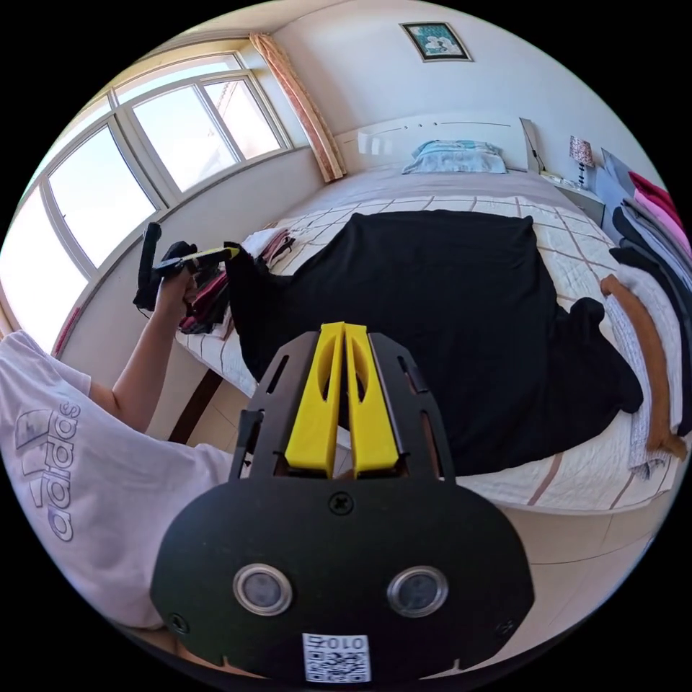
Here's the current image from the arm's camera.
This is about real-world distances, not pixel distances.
(1) Please determine how far apart the point at (421,277) and the point at (229,215) are.
Solution: Straight line: 1.665 m.
(2) Please report how much more distance separates the camera from the point at (229,215) than from the point at (478,342).
Solution: Just about 0.945 m.
(3) Quick one: depth of the point at (421,277)?
Solution: Estimated at 0.449 m.
(4) Where along the depth axis is the point at (492,240), counting from the camera?
Solution: That's 0.456 m.
(5) Which of the point at (474,432) and the point at (477,296) is the camera farther from?
Solution: The point at (477,296) is farther.
